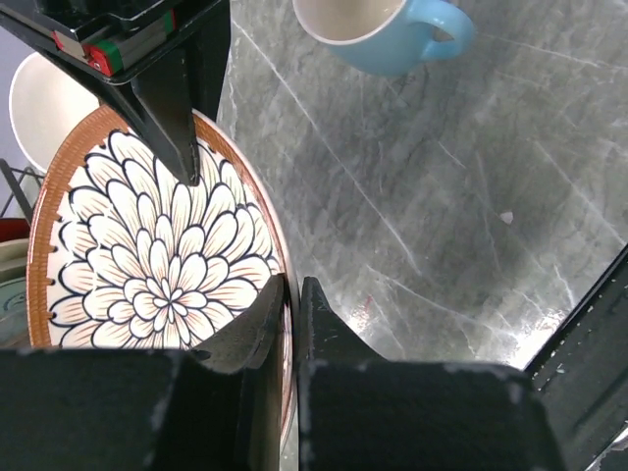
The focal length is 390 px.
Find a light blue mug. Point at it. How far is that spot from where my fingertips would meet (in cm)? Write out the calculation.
Where the fingertips would meet: pixel (297, 283), depth ≈ 14.9 cm
Light blue mug: pixel (385, 36), depth ≈ 23.2 cm
Ahead = object depth - fingertip depth = 23.2 - 14.9 = 8.3 cm
Right of the fingertips ≈ 5.0 cm
Down from the fingertips ≈ -14.0 cm
Straight-line distance = √(ahead² + right² + down²) = √(8.3² + 5.0² + (-14.0)²) = 17.0 cm
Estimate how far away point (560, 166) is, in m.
0.273
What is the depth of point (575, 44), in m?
0.265
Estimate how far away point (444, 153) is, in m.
0.311
